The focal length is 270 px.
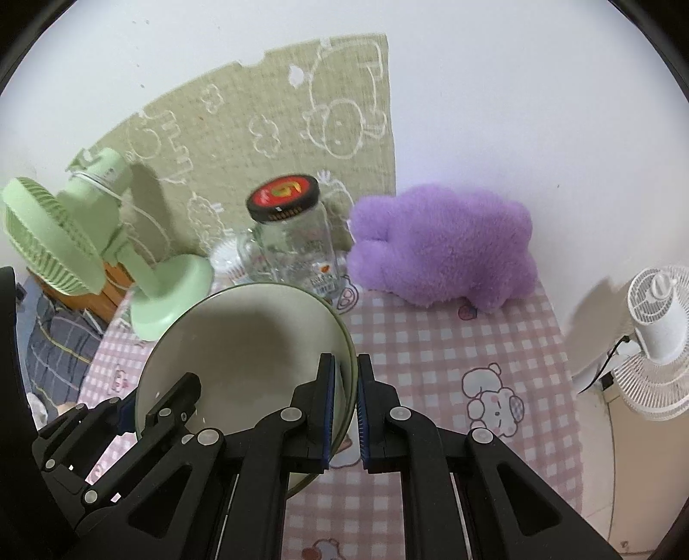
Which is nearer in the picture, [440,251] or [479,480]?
[479,480]

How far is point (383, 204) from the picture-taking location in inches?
11.16

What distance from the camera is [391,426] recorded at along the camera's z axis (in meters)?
0.074

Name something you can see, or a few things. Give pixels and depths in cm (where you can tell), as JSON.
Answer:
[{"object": "white floor fan", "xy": [655, 336]}, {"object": "purple plush", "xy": [444, 246], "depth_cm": 24.4}]

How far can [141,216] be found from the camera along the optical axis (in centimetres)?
35.7

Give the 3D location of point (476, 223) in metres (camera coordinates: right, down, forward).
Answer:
(0.133, -0.072, 0.234)

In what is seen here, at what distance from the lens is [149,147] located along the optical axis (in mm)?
259

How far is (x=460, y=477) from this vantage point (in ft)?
0.204

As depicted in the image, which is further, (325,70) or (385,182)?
(385,182)

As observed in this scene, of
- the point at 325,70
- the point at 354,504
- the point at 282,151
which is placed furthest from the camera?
the point at 282,151

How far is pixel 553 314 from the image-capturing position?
10.04 inches

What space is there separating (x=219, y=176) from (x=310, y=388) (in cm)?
32.1

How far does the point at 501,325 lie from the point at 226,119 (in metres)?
0.397

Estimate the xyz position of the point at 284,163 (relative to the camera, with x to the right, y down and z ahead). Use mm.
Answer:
(-70, -159, 286)

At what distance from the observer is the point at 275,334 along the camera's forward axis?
0.541ft

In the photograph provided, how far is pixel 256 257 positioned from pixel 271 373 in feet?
0.501

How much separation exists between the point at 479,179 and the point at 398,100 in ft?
0.439

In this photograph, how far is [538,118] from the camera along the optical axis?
0.185 m
